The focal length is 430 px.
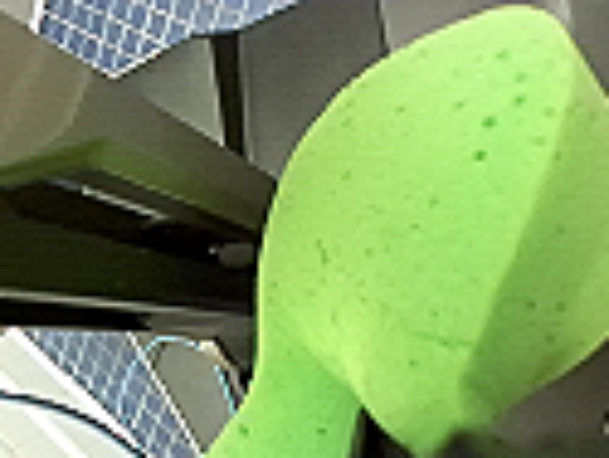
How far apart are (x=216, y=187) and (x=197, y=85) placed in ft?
1.147

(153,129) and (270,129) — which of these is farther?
(270,129)

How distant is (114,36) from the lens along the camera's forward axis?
0.931 meters

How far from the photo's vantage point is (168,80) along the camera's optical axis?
52.0 cm

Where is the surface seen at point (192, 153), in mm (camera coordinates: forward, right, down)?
(181, -47, -32)

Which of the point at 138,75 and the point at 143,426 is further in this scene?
the point at 143,426

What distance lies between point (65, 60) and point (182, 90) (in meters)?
0.394

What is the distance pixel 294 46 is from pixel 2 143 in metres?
0.414

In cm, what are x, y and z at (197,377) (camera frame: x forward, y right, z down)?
(48.8, -12.1, 16.9)

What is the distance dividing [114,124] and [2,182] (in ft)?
0.129

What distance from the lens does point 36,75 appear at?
5.15 inches

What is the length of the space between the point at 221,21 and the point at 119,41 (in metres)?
0.273

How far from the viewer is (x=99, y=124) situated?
5.81 inches

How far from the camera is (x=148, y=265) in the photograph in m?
0.170

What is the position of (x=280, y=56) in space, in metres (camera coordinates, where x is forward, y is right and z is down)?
(0.497, -0.027, -0.200)

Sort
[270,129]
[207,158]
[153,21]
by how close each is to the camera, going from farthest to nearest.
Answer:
[153,21] → [270,129] → [207,158]

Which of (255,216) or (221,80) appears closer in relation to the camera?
(255,216)

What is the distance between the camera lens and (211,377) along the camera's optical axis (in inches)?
18.84

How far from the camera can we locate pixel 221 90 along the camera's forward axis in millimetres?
492

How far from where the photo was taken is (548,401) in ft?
1.040

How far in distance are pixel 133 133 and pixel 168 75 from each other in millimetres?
404

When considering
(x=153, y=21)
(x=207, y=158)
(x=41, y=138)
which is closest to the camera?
(x=41, y=138)

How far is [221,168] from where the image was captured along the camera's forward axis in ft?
0.642
